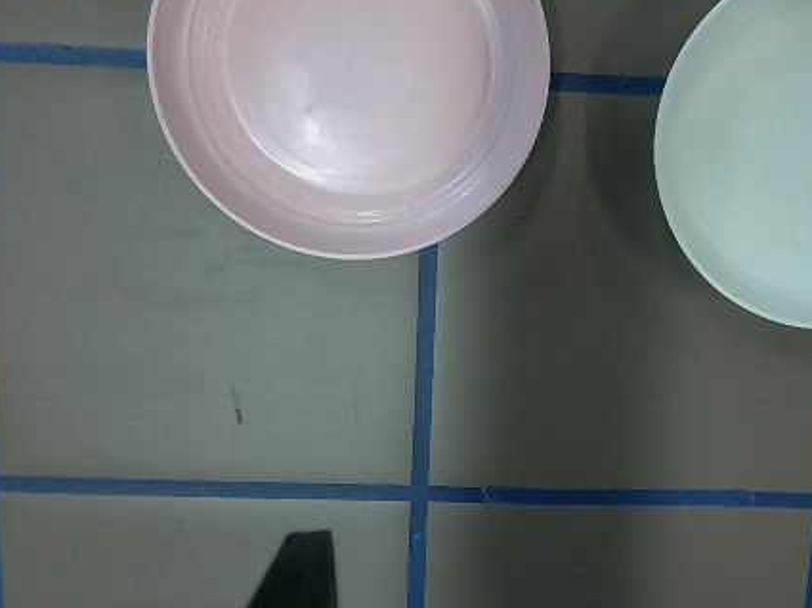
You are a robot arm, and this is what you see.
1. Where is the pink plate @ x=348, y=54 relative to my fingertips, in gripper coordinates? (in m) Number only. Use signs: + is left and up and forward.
(0.109, 0.117, 0.323)
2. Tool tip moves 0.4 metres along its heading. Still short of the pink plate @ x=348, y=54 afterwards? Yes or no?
no
